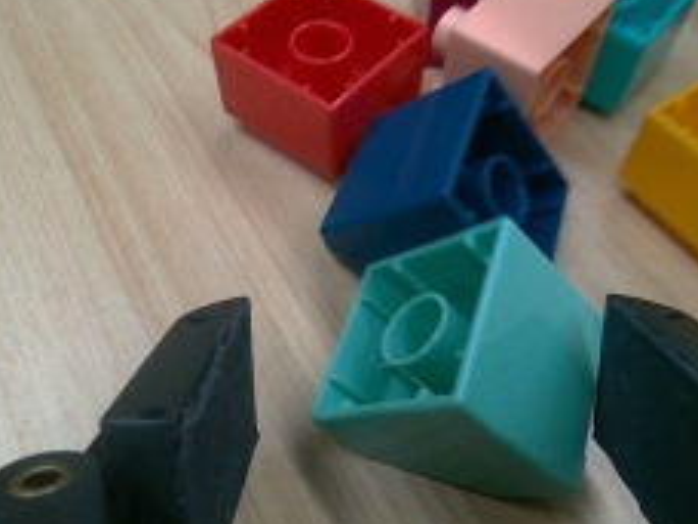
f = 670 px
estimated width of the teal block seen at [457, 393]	3.6 cm
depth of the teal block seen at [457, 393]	7.4 cm
